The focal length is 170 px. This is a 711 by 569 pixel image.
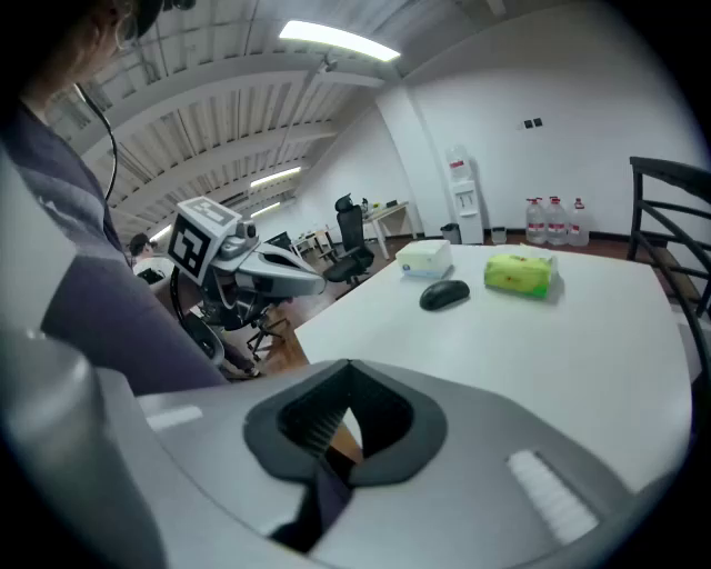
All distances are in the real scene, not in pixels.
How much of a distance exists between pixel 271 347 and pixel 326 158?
440.7 centimetres

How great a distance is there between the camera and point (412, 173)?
235.6 centimetres

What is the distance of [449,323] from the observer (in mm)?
293

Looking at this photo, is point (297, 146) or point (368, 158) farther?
point (297, 146)

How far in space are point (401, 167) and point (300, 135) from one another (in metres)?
2.115

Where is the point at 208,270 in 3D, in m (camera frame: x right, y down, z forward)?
(-0.152, -0.009, 0.142)

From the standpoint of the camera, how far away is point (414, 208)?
2.890 meters

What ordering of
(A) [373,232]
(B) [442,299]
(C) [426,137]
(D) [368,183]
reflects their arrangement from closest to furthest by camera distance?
1. (B) [442,299]
2. (C) [426,137]
3. (D) [368,183]
4. (A) [373,232]

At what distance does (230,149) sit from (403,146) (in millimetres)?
2979

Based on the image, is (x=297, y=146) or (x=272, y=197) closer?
(x=297, y=146)

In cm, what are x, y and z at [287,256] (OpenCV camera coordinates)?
(-9.3, -3.3, 22.4)

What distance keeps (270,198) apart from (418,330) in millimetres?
5922

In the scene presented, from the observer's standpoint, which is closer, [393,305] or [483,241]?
[393,305]

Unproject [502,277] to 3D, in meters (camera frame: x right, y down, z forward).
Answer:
(0.310, -0.005, 0.282)

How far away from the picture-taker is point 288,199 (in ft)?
16.597

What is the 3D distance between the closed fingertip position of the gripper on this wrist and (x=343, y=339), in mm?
286

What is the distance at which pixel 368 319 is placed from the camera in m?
0.409

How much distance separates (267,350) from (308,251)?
4.070 metres

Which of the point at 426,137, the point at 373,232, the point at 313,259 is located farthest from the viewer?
the point at 313,259

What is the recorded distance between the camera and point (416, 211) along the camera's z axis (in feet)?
9.575

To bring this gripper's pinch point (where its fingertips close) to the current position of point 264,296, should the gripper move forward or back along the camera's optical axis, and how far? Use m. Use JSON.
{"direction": "forward", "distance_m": 0.080}

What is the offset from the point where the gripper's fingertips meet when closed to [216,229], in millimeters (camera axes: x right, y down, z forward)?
(-130, -103, 29)

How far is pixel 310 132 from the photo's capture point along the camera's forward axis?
8.987 feet

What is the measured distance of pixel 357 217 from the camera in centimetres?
179.5

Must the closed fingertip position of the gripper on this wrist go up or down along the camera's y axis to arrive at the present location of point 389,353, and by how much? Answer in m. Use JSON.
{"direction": "down", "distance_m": 0.085}

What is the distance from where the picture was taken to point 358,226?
1.813 metres

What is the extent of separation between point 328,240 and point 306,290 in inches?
186.57
